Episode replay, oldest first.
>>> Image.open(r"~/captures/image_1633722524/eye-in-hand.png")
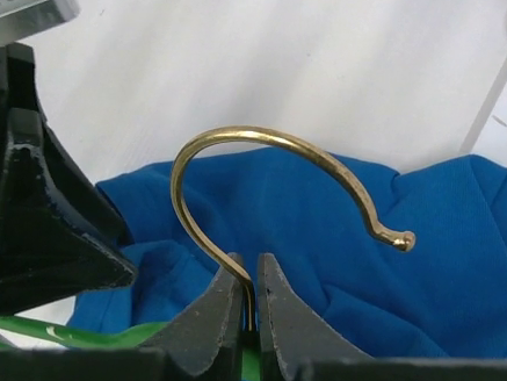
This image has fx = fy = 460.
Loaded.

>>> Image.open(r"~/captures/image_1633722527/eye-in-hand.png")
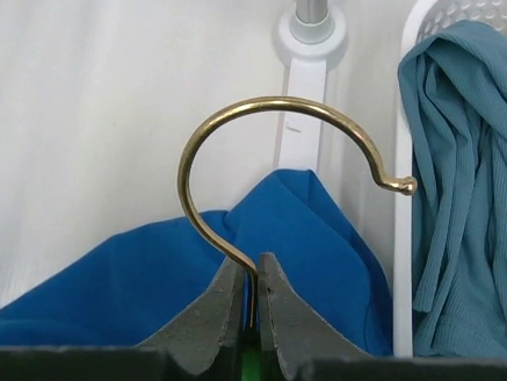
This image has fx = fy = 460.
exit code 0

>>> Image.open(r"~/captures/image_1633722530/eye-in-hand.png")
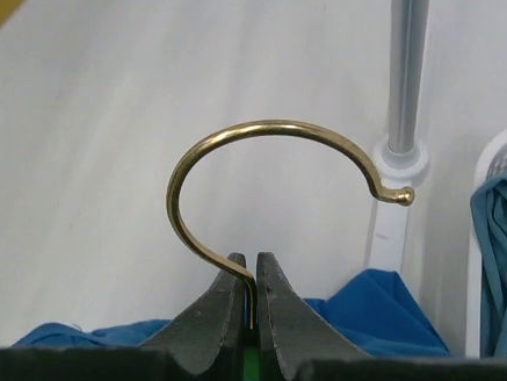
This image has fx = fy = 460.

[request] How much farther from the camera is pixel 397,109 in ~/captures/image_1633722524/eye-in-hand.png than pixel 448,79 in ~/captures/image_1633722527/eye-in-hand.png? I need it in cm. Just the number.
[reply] 6.2
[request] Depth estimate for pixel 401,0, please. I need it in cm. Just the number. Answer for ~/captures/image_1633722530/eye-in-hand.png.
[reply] 28.7
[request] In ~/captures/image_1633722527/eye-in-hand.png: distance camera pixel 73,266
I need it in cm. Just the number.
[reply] 34.0
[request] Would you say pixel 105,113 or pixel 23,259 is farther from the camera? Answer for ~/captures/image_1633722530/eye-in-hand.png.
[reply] pixel 105,113
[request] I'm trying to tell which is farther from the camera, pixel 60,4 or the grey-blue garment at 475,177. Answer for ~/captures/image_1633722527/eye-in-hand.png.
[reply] pixel 60,4
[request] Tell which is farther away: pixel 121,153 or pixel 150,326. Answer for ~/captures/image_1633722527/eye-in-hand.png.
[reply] pixel 121,153
